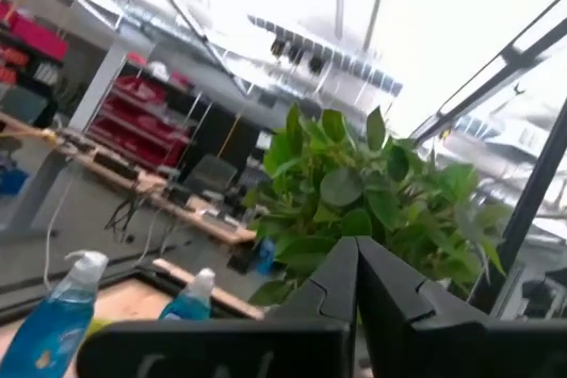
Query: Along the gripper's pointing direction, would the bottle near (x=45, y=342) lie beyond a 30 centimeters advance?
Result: No.
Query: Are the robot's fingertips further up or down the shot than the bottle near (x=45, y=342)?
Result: Up.
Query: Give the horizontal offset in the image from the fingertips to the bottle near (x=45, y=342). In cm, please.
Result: 32.0 centimeters to the left.
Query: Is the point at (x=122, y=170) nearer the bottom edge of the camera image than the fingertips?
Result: No.
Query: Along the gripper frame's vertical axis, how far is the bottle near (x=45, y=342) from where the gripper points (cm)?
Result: 22.4 centimeters down.
